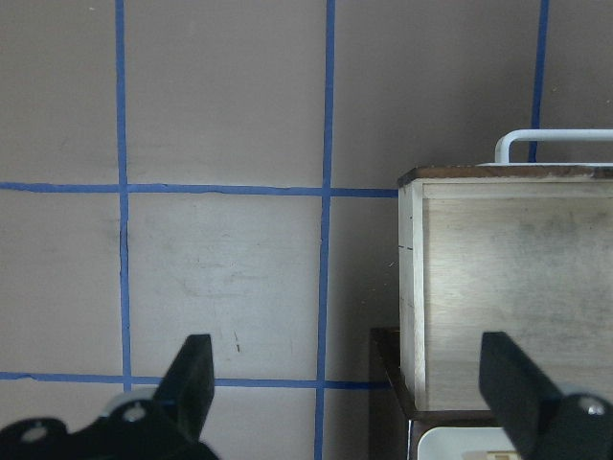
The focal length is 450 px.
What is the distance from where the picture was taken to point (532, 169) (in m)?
0.35

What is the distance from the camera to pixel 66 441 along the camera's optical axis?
0.10m

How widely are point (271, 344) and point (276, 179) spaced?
20.1cm

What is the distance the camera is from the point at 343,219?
532mm

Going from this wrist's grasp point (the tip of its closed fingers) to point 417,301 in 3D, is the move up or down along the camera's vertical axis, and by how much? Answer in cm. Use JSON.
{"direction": "down", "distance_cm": 2.4}

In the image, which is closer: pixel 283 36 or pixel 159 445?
pixel 159 445

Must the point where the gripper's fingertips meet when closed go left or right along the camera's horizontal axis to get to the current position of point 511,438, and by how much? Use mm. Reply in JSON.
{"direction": "right", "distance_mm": 42}

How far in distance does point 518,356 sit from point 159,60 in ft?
1.67

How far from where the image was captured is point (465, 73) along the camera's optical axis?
0.51 metres

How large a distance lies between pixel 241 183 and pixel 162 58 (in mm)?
168

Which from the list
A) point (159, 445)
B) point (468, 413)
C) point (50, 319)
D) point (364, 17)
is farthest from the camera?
point (50, 319)

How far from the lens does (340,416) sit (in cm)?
55.8

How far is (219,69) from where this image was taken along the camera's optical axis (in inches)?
20.23

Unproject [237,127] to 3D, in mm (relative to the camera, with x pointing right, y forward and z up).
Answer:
(-90, 521, 117)

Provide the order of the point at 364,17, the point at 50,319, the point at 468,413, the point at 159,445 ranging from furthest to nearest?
the point at 50,319 → the point at 364,17 → the point at 468,413 → the point at 159,445

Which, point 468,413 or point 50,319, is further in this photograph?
point 50,319

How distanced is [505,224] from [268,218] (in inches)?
10.19

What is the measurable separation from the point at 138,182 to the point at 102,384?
0.839 ft

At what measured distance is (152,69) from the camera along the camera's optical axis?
1.686 feet

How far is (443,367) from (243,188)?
292mm

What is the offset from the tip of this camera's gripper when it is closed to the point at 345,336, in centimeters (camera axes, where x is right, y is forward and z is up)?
(2.6, 38.8, -9.4)

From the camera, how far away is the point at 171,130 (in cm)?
52.1

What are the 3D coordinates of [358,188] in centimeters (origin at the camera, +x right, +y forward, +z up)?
(5.2, 52.8, 4.7)

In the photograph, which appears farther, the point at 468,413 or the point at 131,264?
the point at 131,264

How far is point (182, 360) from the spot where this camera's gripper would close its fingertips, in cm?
5.9

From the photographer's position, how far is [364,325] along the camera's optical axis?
0.55 metres

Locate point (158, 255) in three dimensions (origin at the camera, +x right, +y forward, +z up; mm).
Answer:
(-187, 537, -32)
